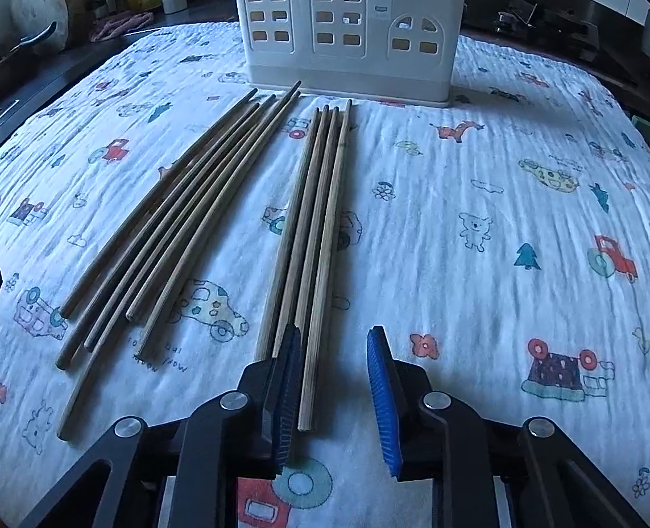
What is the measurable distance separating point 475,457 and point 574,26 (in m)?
0.933

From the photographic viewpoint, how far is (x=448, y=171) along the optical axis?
0.211 metres

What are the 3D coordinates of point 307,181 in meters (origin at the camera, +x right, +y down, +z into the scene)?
(-0.010, -0.049, 0.202)

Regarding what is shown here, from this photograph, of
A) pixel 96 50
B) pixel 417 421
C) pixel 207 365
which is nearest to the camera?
pixel 417 421

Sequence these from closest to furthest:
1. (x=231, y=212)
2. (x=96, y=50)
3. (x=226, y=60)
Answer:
(x=231, y=212)
(x=226, y=60)
(x=96, y=50)

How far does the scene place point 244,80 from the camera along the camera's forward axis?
30.8 cm

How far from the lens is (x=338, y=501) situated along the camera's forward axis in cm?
10.7

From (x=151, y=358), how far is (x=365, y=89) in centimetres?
25.6

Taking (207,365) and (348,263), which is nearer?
(207,365)

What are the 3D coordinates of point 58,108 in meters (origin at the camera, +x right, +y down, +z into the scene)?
(-0.352, -0.199, 0.326)

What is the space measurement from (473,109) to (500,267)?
0.176 m

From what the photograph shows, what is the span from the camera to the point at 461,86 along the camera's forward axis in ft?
0.971

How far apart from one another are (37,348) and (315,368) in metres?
0.156

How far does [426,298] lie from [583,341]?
8.8 cm

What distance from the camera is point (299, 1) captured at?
0.219 metres

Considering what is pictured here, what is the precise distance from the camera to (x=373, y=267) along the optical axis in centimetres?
16.9

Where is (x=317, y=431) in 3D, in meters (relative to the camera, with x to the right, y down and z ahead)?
(-0.003, 0.064, 0.124)

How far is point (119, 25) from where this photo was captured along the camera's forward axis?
591 millimetres

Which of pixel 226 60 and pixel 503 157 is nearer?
pixel 503 157

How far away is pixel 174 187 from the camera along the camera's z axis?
0.204 metres

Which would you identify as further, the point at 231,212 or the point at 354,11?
the point at 354,11

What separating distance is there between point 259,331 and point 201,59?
0.380m

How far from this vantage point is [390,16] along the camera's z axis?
213 mm
